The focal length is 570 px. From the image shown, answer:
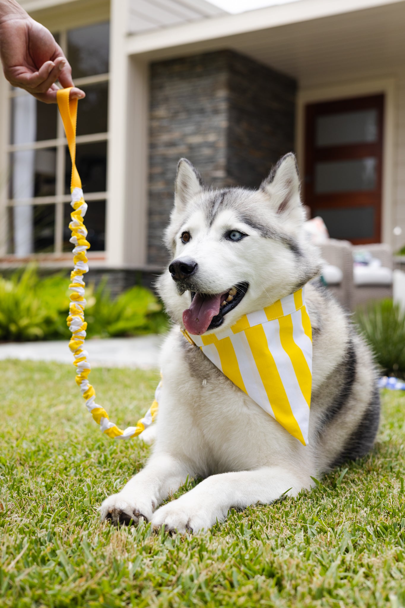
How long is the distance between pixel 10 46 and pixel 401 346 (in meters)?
3.85

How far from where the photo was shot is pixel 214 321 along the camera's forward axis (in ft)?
6.60

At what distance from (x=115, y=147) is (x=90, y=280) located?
2.12m

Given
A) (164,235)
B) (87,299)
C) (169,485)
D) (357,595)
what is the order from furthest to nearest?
(87,299) > (164,235) > (169,485) > (357,595)

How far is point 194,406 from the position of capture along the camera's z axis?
2057mm

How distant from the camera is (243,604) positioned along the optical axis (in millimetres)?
1219

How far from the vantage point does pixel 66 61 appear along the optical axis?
2068 millimetres

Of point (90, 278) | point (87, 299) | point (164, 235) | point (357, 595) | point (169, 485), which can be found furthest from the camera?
point (90, 278)

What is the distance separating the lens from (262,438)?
1.98 meters

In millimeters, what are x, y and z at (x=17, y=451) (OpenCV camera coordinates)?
(-789, 628, 2438)

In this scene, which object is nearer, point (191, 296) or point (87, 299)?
point (191, 296)

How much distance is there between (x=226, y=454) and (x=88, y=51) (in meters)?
9.09

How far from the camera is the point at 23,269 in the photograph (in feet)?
29.1

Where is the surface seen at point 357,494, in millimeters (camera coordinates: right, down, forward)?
(533, 651, 1955)

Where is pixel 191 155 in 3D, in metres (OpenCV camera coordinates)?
(-0.17, -2.31, 8.84)

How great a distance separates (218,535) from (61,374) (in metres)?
3.32

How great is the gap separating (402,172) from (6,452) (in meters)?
8.60

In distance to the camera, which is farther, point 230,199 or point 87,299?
point 87,299

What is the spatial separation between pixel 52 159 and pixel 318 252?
28.1ft

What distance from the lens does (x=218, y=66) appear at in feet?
28.2

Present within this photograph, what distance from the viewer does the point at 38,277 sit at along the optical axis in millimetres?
8844

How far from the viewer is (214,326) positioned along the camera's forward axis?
200 cm

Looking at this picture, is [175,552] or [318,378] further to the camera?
[318,378]
